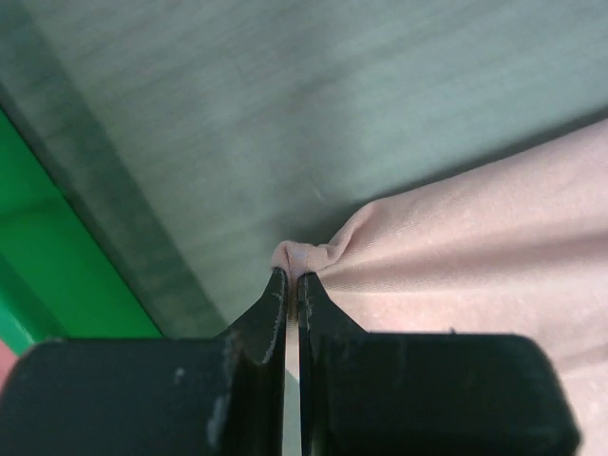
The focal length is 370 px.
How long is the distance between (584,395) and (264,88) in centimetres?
19.5

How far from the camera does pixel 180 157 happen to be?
15.0 centimetres

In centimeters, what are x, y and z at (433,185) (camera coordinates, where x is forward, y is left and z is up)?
(14.3, -4.9, 1.7)

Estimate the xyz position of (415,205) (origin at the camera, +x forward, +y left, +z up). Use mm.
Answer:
(142, -42, 9)

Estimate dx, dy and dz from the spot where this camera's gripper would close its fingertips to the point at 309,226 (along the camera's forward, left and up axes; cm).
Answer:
(0.7, -0.5, 2.0)

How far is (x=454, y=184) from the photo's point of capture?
0.14 metres

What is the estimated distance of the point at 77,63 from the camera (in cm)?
13.9

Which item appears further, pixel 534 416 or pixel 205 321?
pixel 205 321

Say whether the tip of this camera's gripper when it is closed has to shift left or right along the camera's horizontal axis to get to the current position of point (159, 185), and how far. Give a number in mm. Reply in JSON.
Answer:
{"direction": "left", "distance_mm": 57}

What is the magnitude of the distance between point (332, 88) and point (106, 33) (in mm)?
85

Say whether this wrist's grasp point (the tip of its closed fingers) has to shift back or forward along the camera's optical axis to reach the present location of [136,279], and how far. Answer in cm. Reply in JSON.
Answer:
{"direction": "forward", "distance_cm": 2.4}

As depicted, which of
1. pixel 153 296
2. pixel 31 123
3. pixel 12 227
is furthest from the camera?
pixel 153 296

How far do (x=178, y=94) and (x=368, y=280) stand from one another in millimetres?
103

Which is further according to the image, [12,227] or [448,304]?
[448,304]

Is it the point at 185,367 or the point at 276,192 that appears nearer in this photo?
the point at 185,367

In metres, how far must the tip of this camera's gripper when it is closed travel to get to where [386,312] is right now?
0.04

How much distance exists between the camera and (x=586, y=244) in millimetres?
142

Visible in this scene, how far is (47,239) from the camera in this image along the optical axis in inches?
5.43

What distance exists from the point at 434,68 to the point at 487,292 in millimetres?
90

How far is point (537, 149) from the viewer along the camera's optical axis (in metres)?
0.13

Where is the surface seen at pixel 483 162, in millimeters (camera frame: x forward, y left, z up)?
(140, -67, 25)

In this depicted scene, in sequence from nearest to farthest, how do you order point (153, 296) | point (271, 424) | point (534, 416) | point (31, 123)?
point (534, 416) → point (271, 424) → point (31, 123) → point (153, 296)

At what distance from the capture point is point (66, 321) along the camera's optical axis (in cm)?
12.7

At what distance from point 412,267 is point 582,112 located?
0.266 ft

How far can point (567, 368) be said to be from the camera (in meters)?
0.17

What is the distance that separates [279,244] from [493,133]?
0.09 meters

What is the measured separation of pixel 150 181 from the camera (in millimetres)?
155
